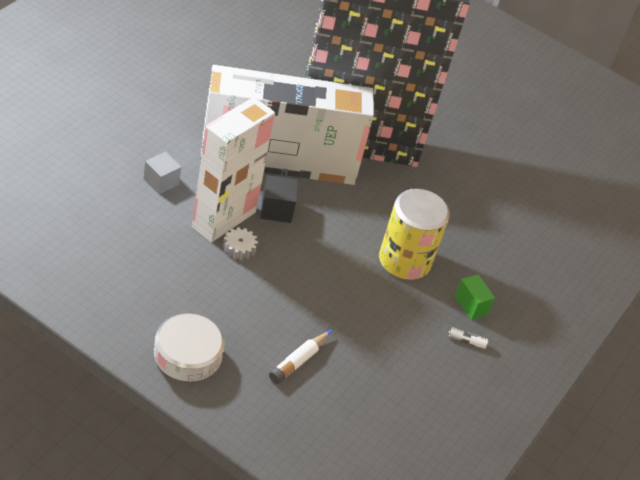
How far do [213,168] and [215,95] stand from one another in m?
0.138

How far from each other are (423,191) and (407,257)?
0.091 m

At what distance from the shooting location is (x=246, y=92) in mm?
1684

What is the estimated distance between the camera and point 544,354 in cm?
164.4

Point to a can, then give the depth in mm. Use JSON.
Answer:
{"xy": [189, 347], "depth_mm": 1508}

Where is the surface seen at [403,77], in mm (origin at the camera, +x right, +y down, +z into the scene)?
(116, -227, 1722)

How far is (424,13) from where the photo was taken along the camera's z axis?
164.0cm

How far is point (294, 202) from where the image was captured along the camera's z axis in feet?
5.559

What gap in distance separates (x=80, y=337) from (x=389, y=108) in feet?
1.817

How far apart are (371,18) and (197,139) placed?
1.076ft

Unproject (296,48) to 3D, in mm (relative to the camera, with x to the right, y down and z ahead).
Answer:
(-38, -308, 1985)

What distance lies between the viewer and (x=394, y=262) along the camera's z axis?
1.670m

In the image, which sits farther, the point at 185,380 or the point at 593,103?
the point at 593,103

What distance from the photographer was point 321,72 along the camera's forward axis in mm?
1725

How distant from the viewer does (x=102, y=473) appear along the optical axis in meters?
2.183

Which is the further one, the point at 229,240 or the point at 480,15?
the point at 480,15

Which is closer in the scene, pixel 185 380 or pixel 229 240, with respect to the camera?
pixel 185 380

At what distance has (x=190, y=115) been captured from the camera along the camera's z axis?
1837 mm
